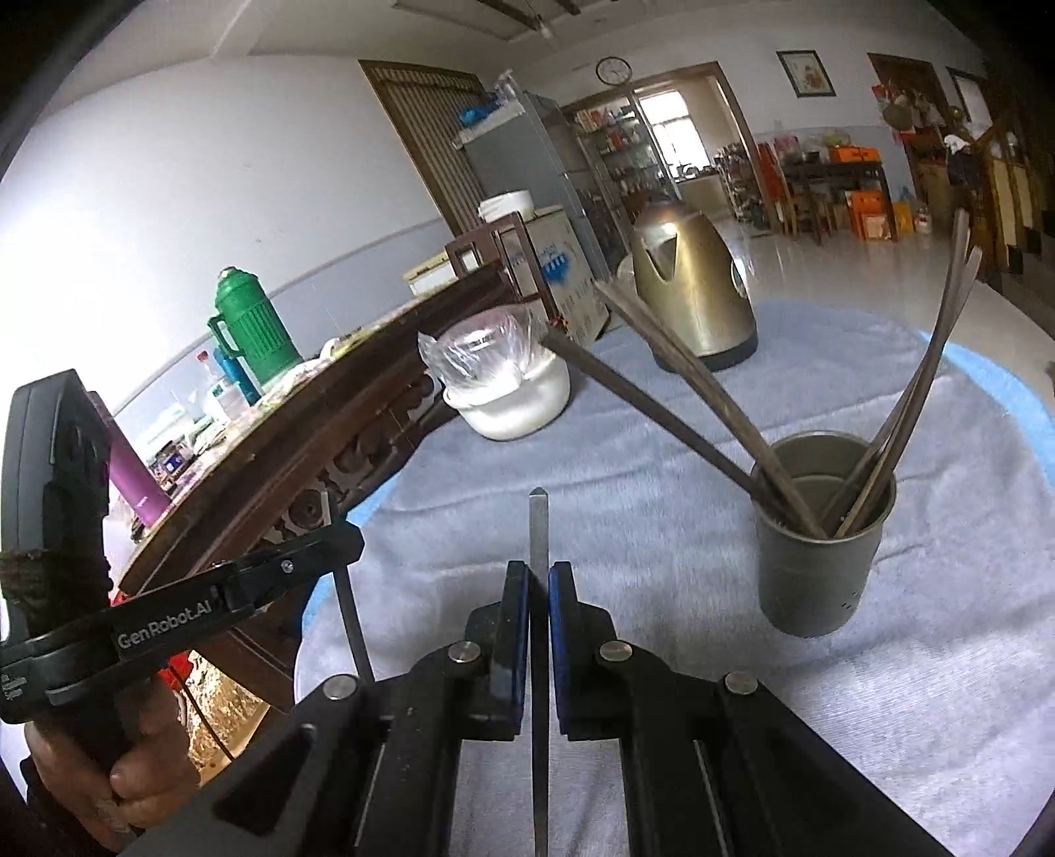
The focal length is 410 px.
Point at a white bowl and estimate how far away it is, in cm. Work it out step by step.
Pixel: (536, 403)
Edges: (465, 419), (569, 383)
Apparent size = √((569 - 465)² + (419 - 383)²) = 110 px
Real size ≈ 14.5 cm
Distance = focal length · real size / apparent size = 410 · 14.5 / 110 = 54.0 cm
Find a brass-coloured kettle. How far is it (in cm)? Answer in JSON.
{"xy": [686, 278], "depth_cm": 41.8}
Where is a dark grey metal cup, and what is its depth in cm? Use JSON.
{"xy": [811, 584], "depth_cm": 16.2}
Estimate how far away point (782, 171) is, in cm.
254.5
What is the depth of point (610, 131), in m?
3.194
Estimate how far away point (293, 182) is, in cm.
130.9
